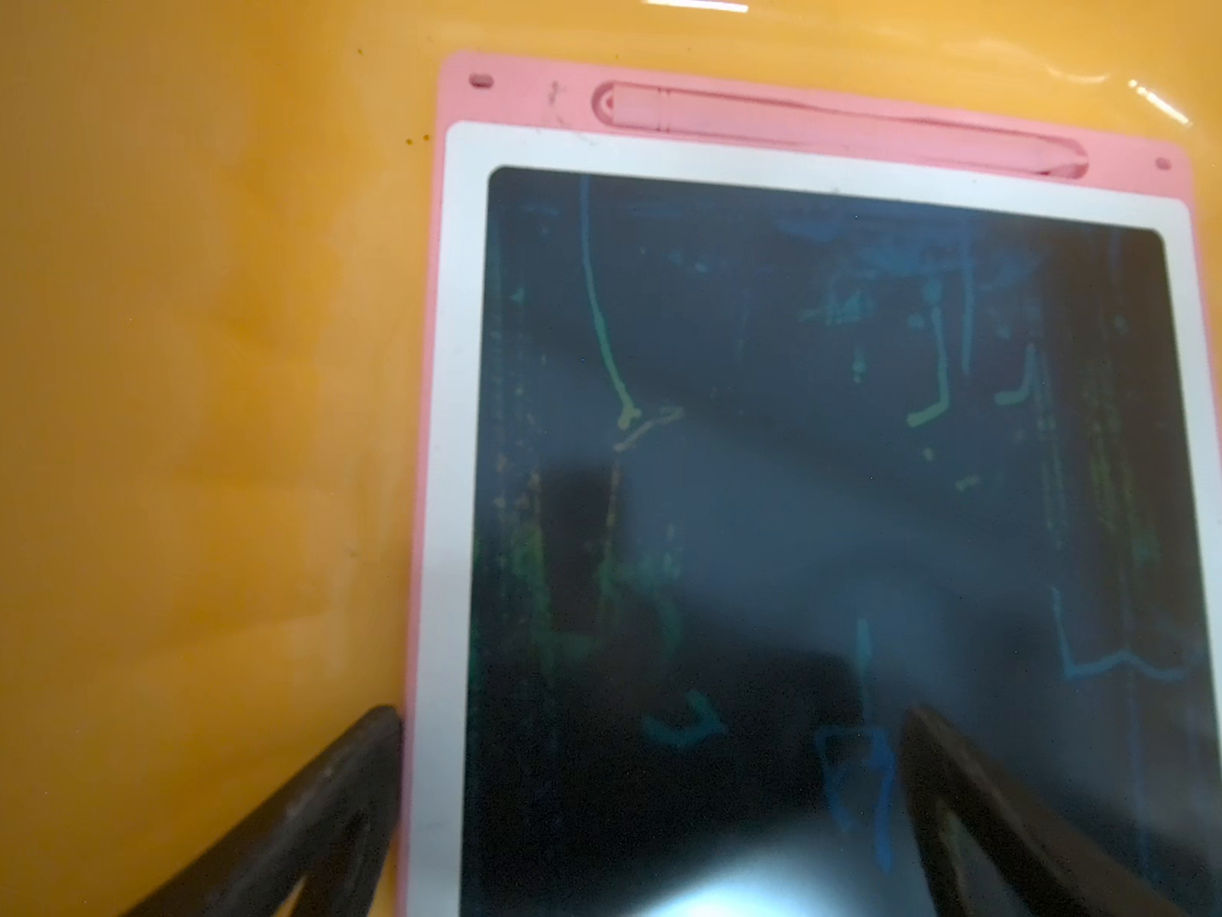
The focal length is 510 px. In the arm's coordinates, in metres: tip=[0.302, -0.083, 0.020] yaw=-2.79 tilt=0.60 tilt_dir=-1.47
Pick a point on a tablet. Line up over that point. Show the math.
Tablet: at (822, 469)
Going straight down, the gripper lands at: (655, 737)
Error right in the picture ≈ 0.034 m
Error up in the picture ≈ 0.047 m
Picture right, in the arm's axes = (cos(yaw), sin(yaw)) = (cos(-2.79), sin(-2.79)) = (-0.939, -0.344)
Picture up, in the arm's axes = (-sin(yaw), cos(yaw)) = (0.344, -0.939)
Move = error right × picture right + error up × picture up = 0.034 × (-0.939, -0.344) + 0.047 × (0.344, -0.939) = (-0.016, -0.056) m
New position = tip + move = (0.302, -0.083) + (-0.016, -0.056) = (0.286, -0.139) m
Length of the move = √((-0.016)² + (-0.056)²) = 0.058 m
Lined up already (within 0.02 m)? 0.058 ≥ 0.02, so no
